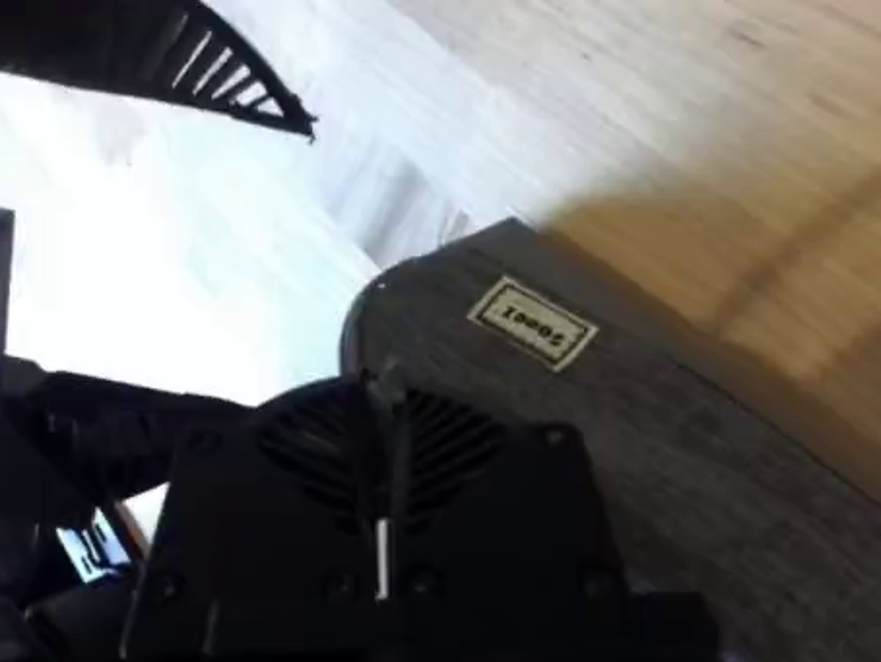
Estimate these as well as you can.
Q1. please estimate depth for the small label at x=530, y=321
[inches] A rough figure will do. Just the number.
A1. 9

